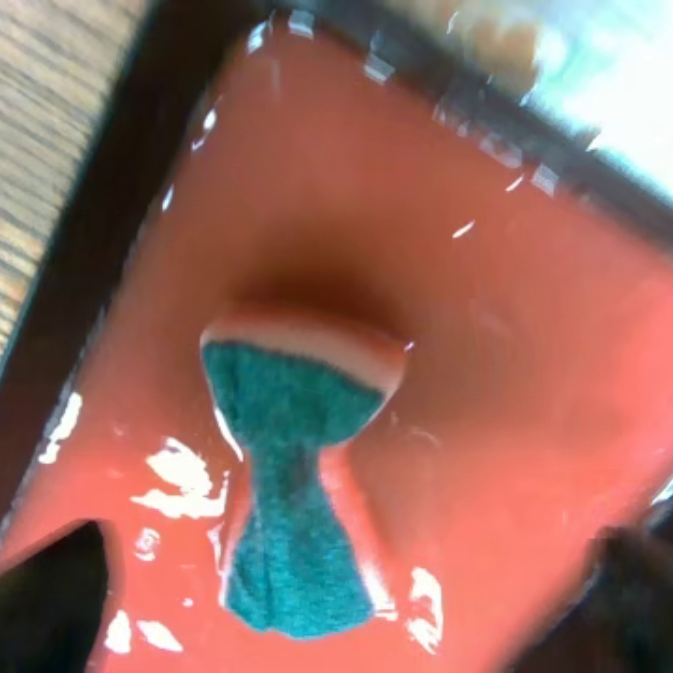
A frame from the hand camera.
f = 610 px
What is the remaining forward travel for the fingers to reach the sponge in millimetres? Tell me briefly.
61 millimetres ahead.
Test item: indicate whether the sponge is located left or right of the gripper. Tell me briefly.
It's left for the sponge.
